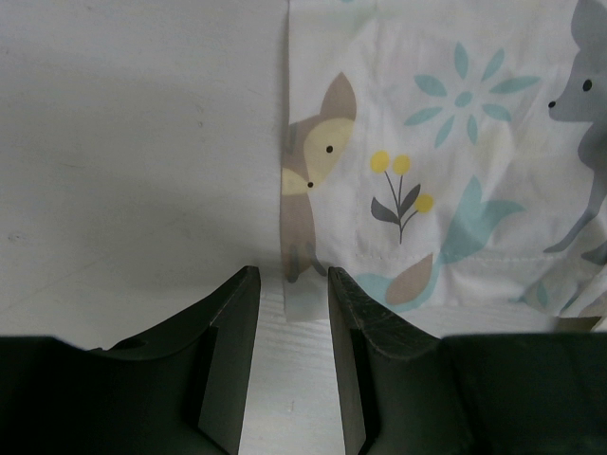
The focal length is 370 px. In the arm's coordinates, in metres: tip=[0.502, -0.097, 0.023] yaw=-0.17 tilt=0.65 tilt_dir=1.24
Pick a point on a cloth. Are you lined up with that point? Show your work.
Cloth: at (446, 156)
Going straight down, the gripper lands at: (291, 271)
Gap right in the picture ≈ 0.060 m
Gap up in the picture ≈ 0.046 m
Picture right, in the arm's axes = (cos(yaw), sin(yaw)) = (cos(-0.17), sin(-0.17)) = (0.986, -0.169)
Picture up, in the arm's axes = (-sin(yaw), cos(yaw)) = (0.169, 0.986)
Move = gap right × picture right + gap up × picture up = 0.060 × (0.986, -0.169) + 0.046 × (0.169, 0.986) = (0.067, 0.035) m
Target = tip + move = (0.502, -0.097) + (0.067, 0.035) = (0.569, -0.062) m
Length of the move = √(0.067² + 0.035²) = 0.076 m
Lined up (within 0.02 m)? 0.076 ≥ 0.02, so no
